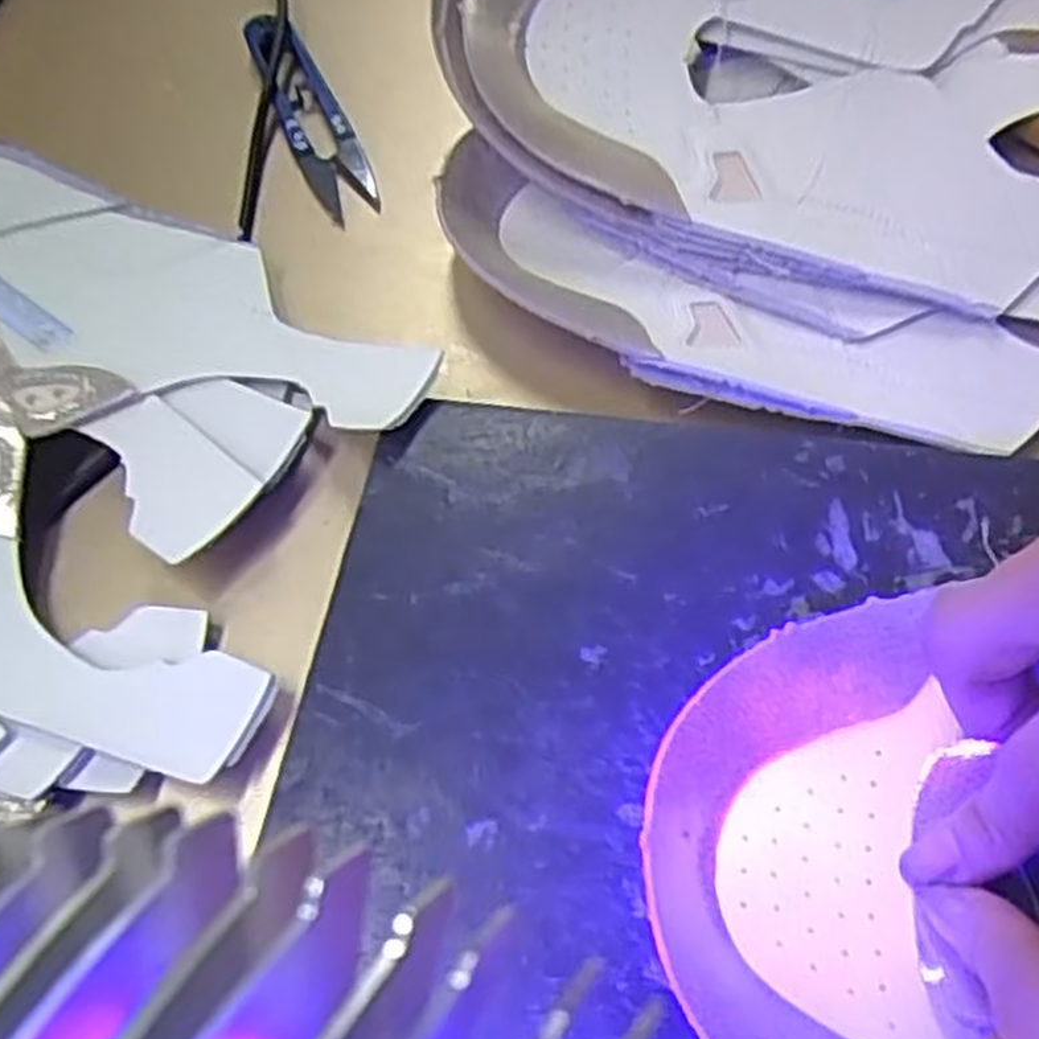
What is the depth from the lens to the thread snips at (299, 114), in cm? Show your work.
Edge pixels: (268, 14), (377, 212)
Physical span parallel to the image plane: about 8.2 cm
Apparent span = sqrt((377 - 268)^2 + (212 - 14)^2) = 226 px
Focal length: about 1050 px
Distance from the camera = focal length * physical span / apparent span = 1050 * 8.2 / 226 = 38.1 cm
